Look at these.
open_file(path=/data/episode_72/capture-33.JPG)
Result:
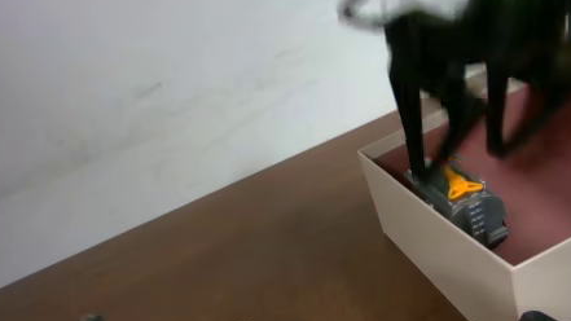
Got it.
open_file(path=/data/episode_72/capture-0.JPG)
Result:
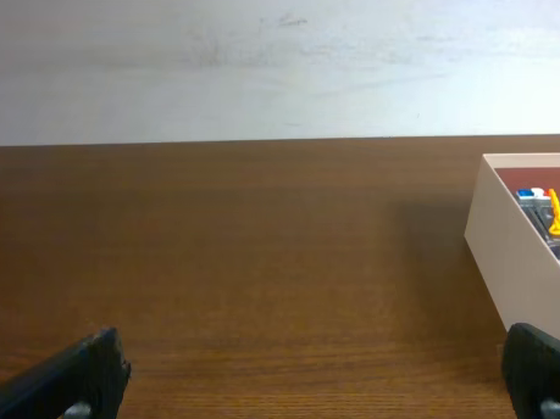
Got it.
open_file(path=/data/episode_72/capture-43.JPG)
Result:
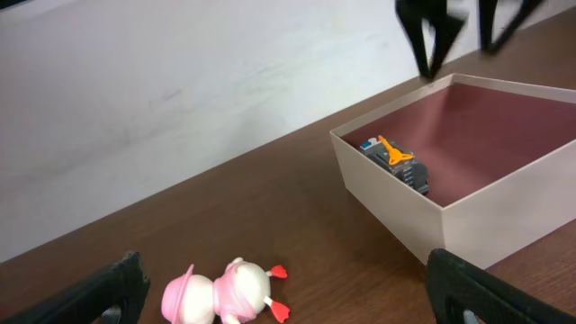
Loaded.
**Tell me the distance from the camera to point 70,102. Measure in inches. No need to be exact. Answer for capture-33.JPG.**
around 22 inches

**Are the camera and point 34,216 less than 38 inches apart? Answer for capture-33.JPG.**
yes

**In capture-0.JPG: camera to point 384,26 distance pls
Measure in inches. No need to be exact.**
around 21 inches

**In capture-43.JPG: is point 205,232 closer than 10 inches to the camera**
no

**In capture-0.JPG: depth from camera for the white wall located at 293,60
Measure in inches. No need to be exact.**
around 22 inches

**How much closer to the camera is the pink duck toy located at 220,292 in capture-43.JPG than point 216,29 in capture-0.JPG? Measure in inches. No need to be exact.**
11 inches

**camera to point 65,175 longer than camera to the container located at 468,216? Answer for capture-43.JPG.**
yes

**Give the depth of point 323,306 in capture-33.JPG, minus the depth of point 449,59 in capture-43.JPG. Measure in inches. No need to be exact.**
-14 inches

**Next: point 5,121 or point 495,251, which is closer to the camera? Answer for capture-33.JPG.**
point 495,251

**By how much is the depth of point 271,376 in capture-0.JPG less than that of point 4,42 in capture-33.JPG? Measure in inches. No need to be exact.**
10 inches

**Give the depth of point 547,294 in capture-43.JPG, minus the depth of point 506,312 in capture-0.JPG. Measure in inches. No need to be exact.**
-3 inches

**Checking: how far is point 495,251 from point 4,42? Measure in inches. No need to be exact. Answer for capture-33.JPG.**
around 23 inches

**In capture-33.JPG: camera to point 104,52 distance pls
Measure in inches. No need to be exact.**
around 22 inches

